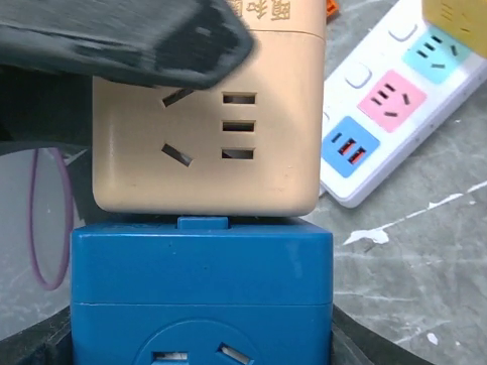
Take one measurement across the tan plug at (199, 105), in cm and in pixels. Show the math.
Physical size ≈ 5.3 cm
Opposite edges: (94, 103), (321, 108)
Apparent size = √((321 - 94)² + (108 - 103)²) = 227 px
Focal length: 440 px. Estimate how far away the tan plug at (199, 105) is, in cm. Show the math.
Depth = focal length × physical size / apparent size = 440 × 5.3 / 227 = 10.3 cm
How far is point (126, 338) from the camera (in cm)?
9.6
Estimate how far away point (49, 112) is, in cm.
16.6
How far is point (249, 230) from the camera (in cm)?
10.1
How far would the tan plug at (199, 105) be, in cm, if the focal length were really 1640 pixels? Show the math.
Depth = focal length × physical size / apparent size = 1640 × 5.3 / 227 = 38.3 cm
